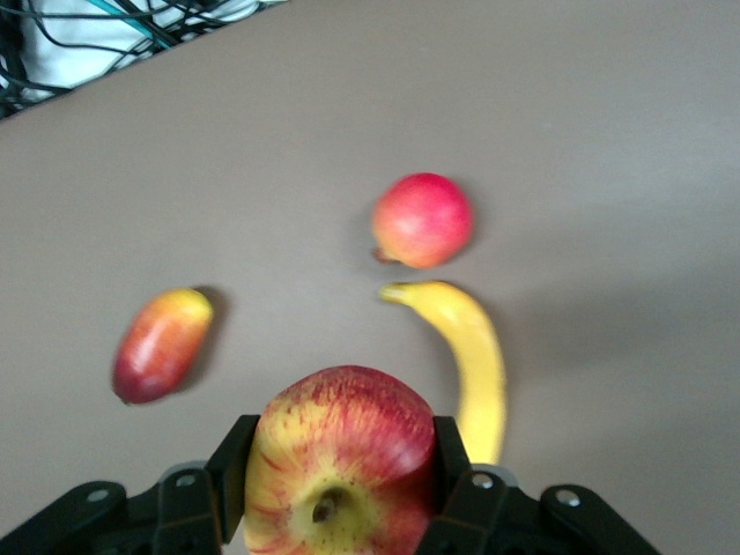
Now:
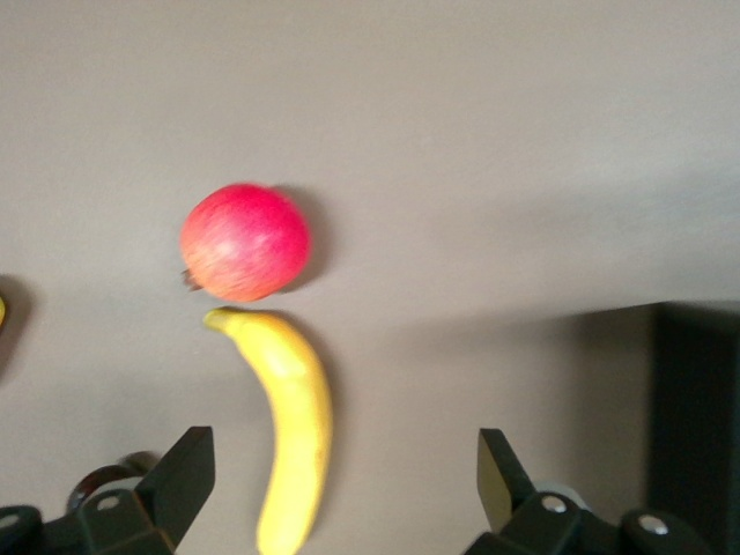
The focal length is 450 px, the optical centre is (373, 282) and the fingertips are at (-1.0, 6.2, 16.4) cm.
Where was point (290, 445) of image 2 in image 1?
[475, 382]
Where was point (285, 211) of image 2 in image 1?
[453, 189]
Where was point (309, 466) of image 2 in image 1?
[495, 397]
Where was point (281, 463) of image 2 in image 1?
[470, 398]
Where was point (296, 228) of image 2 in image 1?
[463, 202]
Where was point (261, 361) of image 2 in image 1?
[440, 316]
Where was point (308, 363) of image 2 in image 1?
[480, 315]
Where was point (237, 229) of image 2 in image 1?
[426, 204]
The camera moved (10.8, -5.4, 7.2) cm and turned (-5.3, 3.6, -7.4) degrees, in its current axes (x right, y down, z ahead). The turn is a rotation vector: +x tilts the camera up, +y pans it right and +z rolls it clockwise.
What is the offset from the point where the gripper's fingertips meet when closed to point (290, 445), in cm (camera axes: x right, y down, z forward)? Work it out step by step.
In image 1: (475, 382)
Lens distortion: small
Corrected for the turn = (475, 382) rotated by (5.3, -3.6, 7.4) degrees = (434, 348)
Shift in x = 434 - 290 = 144 px
Pixels from centre = 434 - 373 = 61 px
Depth = (focal length * move right - pixels from centre * move ahead) / shift = (450 * 10.8 - 61 * 7.2) / 144 = (4860 - 439.2) / 144 = 4420.8 / 144 = 30.7 cm
Right of the camera = (x - centre x) * depth / focal length = (290 - 373) * 30.7 / 450 = -5.7 cm
Down from the camera = (y - centre y) * depth / focal length = (445 - 282) * 30.7 / 450 = 11.1 cm
From the fingertips = (right, down, depth) - fingertips = (-5.7, 11.1, 30.7) - (-1.0, 6.2, 16.4) = (-4.7, 4.9, 14.3) cm
Would closing now pinch that exact spot? no
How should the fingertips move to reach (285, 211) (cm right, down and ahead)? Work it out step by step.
In image 1: (453, 189)
Lens distortion: small
Corrected for the turn = (453, 189) rotated by (5.3, -3.6, 7.4) degrees = (440, 155)
Shift in x = 440 - 285 = 155 px
Pixels from centre = 440 - 373 = 67 px
Depth = (focal length * move right - pixels from centre * move ahead) / shift = (450 * 10.8 - 67 * 7.2) / 155 = (4860 - 482.4) / 155 = 4377.6 / 155 = 28.2 cm
Right of the camera = (x - centre x) * depth / focal length = (285 - 373) * 28.2 / 450 = -5.5 cm
Down from the camera = (y - centre y) * depth / focal length = (211 - 282) * 28.2 / 450 = -4.4 cm
From the fingertips = (right, down, depth) - fingertips = (-5.5, -4.4, 28.2) - (-1.0, 6.2, 16.4) = (-4.5, -10.6, 11.8) cm
Would closing now pinch that exact spot? no
